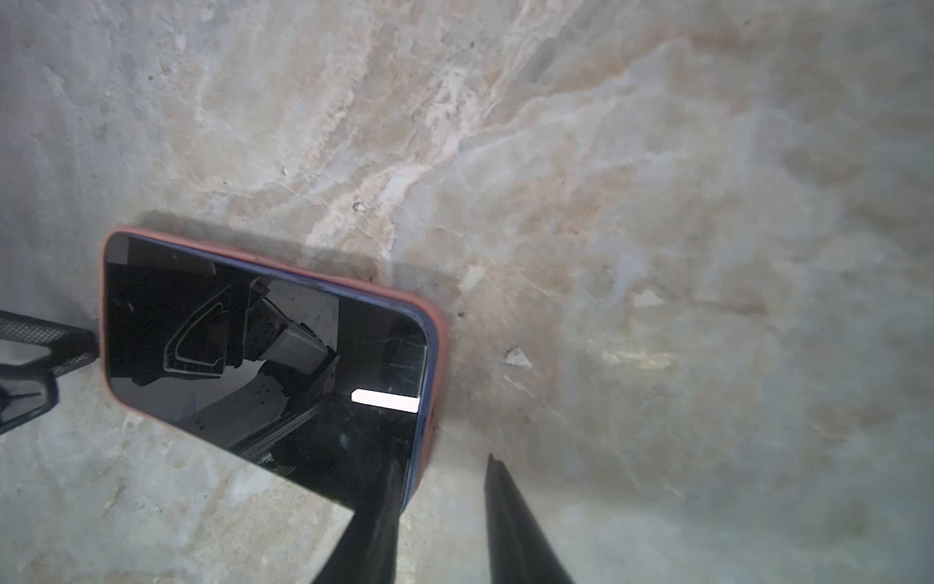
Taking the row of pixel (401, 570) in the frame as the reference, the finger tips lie above it.
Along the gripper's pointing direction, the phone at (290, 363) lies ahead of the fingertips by 35 millimeters.
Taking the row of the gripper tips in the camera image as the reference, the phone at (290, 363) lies above it.
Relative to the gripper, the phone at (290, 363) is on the left.
